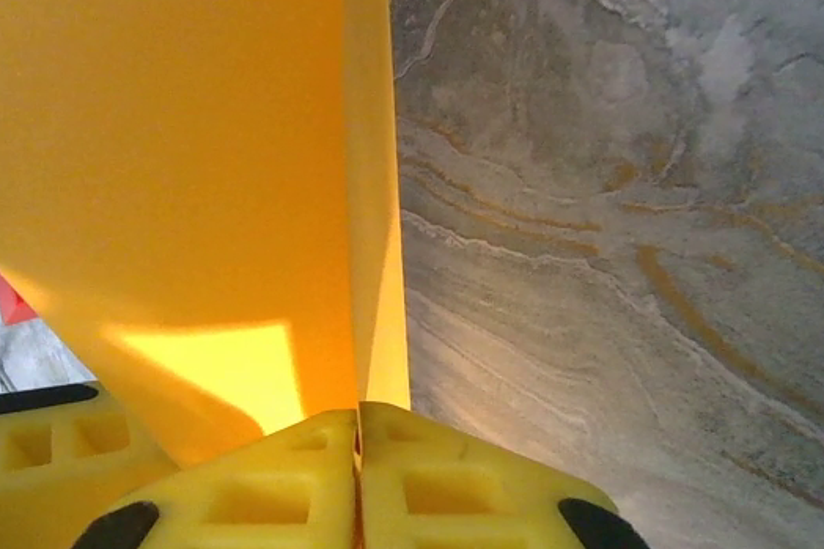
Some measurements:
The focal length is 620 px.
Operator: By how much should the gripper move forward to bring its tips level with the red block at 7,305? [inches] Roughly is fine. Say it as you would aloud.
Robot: Eight inches
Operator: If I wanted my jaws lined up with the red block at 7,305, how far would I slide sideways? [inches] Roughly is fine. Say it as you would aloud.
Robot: Left: seven inches
